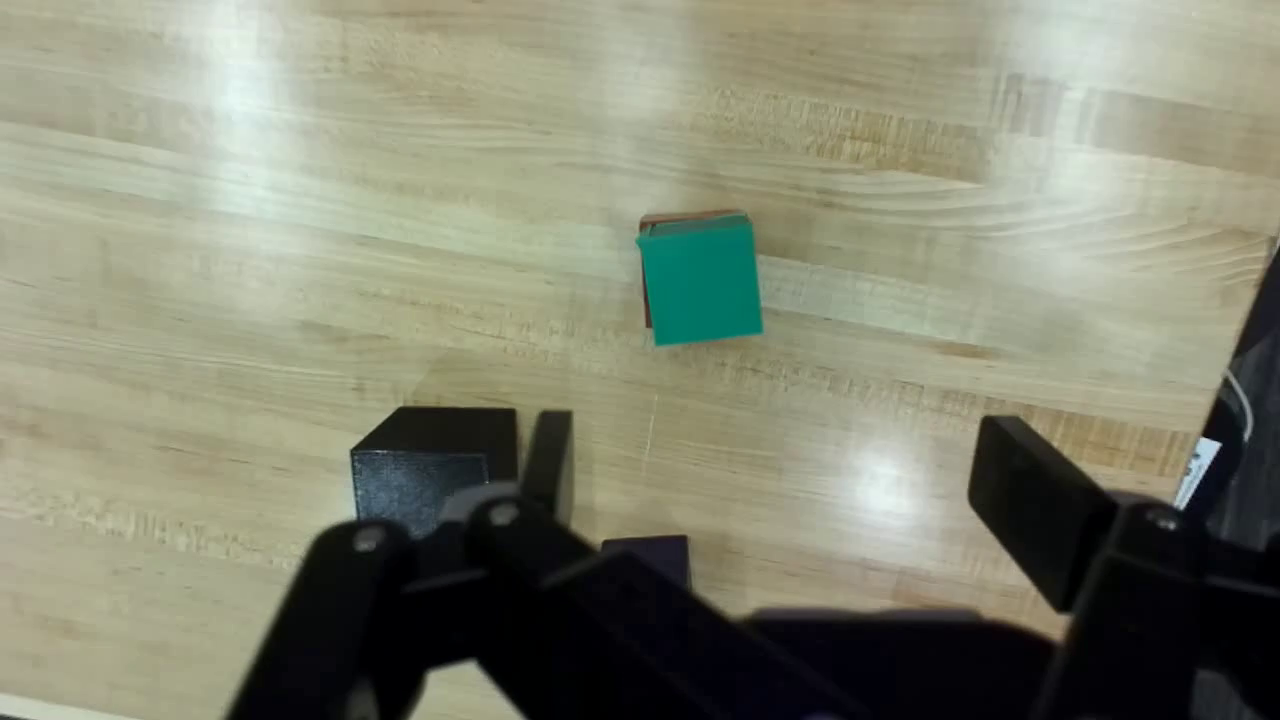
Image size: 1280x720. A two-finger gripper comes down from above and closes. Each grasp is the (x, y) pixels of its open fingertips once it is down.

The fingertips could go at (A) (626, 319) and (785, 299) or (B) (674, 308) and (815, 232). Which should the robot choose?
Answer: A

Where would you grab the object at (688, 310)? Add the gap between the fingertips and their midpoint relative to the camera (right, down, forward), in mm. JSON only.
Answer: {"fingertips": [[628, 287], [775, 267]], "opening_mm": 70, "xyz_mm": [28, -40, 347]}

